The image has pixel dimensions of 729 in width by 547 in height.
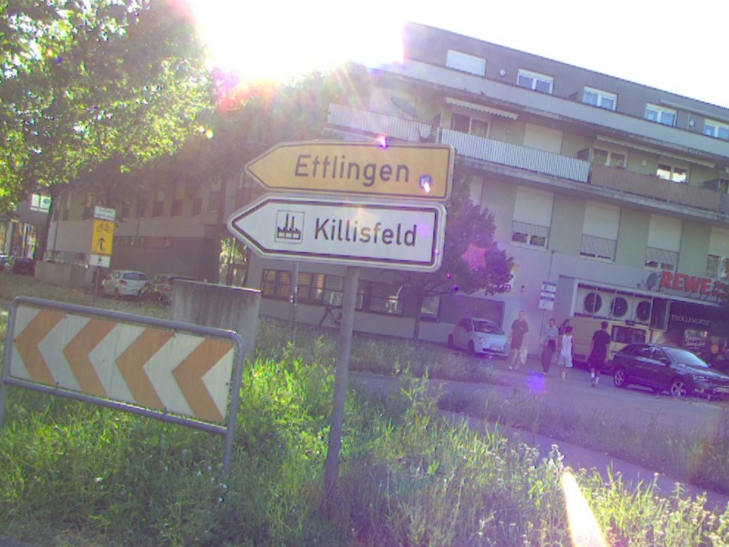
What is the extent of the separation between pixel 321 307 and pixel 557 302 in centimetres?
1157

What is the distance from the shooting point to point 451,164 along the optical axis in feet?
103

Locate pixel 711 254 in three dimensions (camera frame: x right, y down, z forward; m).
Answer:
(18.51, -1.05, 39.98)

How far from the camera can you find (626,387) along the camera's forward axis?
22.8 m

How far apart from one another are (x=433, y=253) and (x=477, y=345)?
26.6 meters

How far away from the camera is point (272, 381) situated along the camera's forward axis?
8.56m

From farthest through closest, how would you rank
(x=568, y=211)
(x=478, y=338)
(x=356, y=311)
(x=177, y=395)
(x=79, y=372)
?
(x=568, y=211)
(x=356, y=311)
(x=478, y=338)
(x=79, y=372)
(x=177, y=395)

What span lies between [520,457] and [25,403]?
4.07 meters

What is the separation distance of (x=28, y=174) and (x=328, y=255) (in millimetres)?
54950

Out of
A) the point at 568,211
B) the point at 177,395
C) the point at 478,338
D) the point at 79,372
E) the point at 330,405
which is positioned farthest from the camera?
the point at 568,211

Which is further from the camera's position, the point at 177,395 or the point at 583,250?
the point at 583,250

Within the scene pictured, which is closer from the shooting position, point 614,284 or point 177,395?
point 177,395

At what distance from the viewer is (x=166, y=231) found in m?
54.3

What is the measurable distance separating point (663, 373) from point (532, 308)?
16.6 m

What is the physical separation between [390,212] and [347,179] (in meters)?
31.2

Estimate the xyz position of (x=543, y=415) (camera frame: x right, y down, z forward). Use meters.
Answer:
(2.47, 1.87, 10.46)

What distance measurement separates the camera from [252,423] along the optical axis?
5935 millimetres

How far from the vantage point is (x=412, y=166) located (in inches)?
1200

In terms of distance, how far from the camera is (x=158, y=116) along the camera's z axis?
3076cm

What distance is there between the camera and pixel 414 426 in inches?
258

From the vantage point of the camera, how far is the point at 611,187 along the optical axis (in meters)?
36.9

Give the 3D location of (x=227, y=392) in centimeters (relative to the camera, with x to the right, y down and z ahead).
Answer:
(-86, 73, 510)

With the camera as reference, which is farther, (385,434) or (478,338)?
(478,338)
